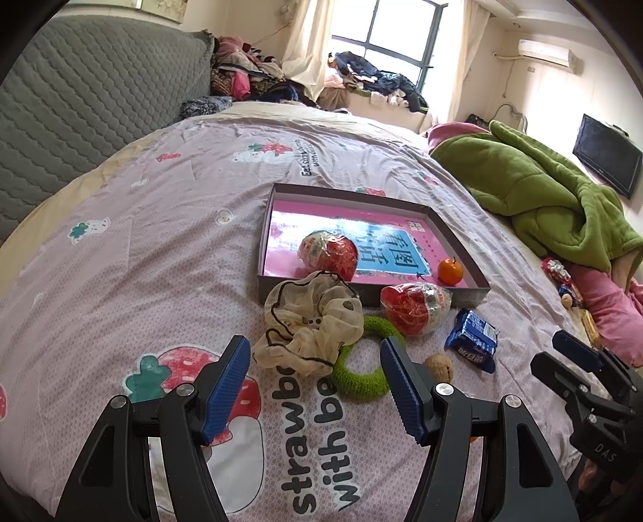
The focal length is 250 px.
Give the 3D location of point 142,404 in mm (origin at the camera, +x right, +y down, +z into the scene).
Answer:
(-62, 46, 63)

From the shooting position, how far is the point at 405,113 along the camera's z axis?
92.73 inches

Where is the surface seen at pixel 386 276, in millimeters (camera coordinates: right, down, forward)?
(86, 1, 304)

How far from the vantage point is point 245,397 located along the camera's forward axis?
169 millimetres

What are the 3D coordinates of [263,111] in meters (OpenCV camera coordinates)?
(-0.283, -0.856, 1.073)

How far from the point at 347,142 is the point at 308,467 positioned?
0.843 m

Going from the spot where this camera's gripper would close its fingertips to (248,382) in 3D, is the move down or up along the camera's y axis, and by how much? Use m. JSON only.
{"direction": "down", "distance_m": 0.050}

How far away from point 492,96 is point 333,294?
12.083 feet

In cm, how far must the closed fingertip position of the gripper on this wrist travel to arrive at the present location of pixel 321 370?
3.5

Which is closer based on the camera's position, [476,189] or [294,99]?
[476,189]

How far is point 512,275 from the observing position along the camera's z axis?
15.00 inches

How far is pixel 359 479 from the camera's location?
5.36 inches

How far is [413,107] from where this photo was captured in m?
2.270

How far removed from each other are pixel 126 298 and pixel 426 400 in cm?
27.6

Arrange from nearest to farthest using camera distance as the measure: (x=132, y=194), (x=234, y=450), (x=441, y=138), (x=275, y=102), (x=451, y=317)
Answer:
(x=234, y=450), (x=451, y=317), (x=132, y=194), (x=441, y=138), (x=275, y=102)

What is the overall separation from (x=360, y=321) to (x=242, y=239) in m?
0.199

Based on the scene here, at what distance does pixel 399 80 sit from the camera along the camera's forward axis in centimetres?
214.0

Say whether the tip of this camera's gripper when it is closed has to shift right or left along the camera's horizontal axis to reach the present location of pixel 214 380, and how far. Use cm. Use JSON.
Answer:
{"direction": "left", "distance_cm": 3.7}

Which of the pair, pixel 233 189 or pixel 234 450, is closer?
pixel 234 450

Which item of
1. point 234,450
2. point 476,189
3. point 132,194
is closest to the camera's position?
point 234,450

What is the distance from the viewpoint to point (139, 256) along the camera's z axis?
24.8 cm

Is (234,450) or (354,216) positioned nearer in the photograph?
(234,450)

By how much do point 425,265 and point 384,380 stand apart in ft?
0.698

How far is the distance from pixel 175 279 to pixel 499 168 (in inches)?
34.81

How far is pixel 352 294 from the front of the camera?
0.214 metres

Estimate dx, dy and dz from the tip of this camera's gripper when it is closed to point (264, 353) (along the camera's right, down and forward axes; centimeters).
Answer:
(-3.4, 1.6, 2.3)

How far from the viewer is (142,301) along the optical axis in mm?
210
